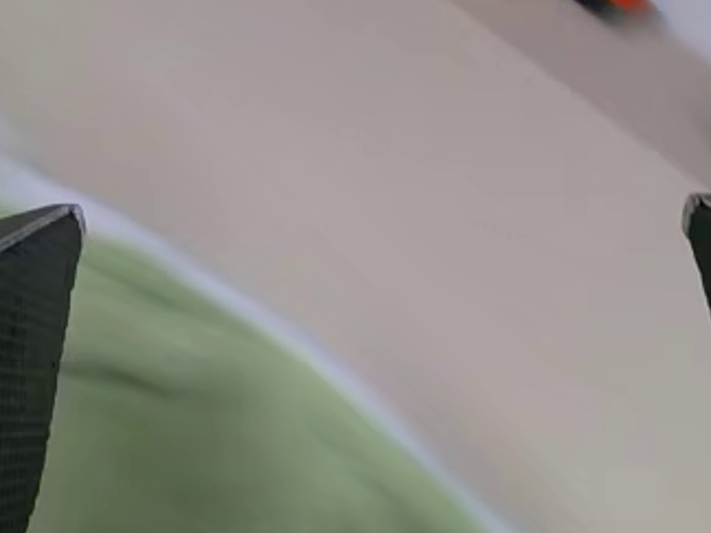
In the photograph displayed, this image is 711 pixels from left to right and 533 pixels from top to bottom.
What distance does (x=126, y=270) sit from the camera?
222 millimetres

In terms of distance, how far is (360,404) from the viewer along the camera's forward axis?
0.228 m

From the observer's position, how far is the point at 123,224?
23.9cm

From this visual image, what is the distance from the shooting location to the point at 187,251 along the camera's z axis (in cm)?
24.4

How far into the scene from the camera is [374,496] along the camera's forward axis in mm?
207

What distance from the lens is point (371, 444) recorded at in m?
0.220

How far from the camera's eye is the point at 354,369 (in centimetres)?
23.8

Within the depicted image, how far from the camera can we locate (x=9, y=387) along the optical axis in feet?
0.262
